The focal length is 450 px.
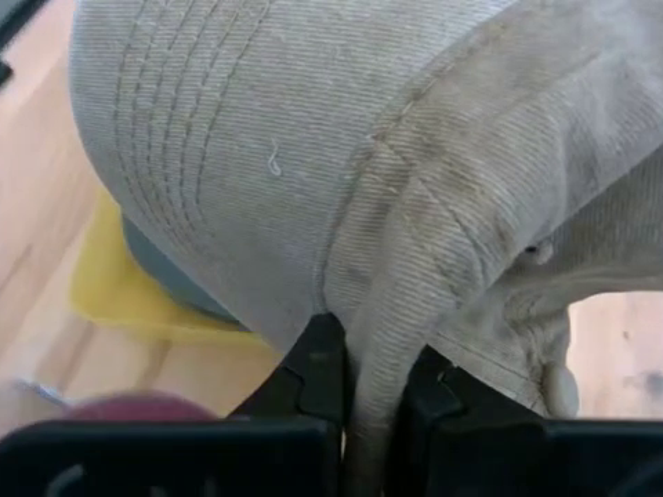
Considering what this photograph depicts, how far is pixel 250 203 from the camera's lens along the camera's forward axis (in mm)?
100

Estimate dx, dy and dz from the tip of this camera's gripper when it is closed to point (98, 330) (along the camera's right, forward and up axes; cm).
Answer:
(-15.5, 16.8, -3.4)

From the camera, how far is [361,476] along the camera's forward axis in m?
0.073

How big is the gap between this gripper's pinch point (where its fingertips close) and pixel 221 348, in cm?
20.1

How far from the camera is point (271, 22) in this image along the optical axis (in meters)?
0.095

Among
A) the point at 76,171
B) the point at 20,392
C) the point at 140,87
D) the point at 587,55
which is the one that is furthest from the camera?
the point at 76,171

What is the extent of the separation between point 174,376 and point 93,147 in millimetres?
197

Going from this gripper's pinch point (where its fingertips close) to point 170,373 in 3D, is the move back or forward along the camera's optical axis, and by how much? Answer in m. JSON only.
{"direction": "forward", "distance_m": 0.167}

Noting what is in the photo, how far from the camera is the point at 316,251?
0.095 meters

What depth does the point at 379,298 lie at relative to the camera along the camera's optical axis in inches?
3.08

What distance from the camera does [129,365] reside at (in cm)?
27.3

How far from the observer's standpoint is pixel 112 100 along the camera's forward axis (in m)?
0.108

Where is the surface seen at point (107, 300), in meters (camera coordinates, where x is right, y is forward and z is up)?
(-0.148, 0.285, -0.034)

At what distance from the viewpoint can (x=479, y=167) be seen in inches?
3.04

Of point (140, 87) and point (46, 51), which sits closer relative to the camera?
point (140, 87)

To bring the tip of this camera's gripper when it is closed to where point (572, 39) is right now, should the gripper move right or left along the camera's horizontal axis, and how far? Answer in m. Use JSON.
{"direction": "right", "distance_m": 0.041}

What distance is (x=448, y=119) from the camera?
81 mm

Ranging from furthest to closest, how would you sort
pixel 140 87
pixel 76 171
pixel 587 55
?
pixel 76 171 > pixel 140 87 > pixel 587 55

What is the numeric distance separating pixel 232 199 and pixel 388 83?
43 mm

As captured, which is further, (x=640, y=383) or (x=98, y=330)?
(x=640, y=383)

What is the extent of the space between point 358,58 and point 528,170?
39 mm

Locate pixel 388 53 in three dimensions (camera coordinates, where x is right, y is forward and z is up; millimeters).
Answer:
(11, 87, 38)

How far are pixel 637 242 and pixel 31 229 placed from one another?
1.106 feet

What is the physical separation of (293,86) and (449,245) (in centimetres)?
4.6

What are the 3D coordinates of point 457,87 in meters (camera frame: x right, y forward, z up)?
(0.023, 0.083, 0.030)

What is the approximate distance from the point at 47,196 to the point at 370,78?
30.5cm

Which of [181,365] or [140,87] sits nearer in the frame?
[140,87]
